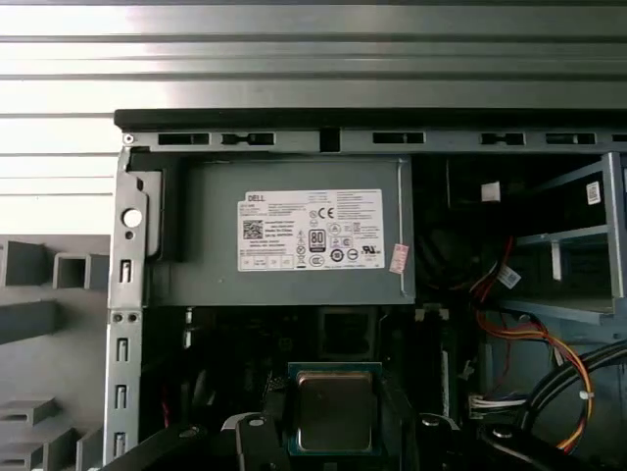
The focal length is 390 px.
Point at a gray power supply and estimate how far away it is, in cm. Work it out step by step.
Pixel: (295, 236)
Edge pixels: (185, 231), (412, 229)
Apparent size = √((412 - 185)² + (231 - 229)²) = 227 px
Physical size ≈ 12.1 cm
Depth = focal length · physical size / apparent size = 390 · 12.1 / 227 = 20.8 cm
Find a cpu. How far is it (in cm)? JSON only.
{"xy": [335, 410], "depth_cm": 14.8}
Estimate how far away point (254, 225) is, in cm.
20.7
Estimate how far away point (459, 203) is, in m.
0.21
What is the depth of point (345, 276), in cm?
20.5
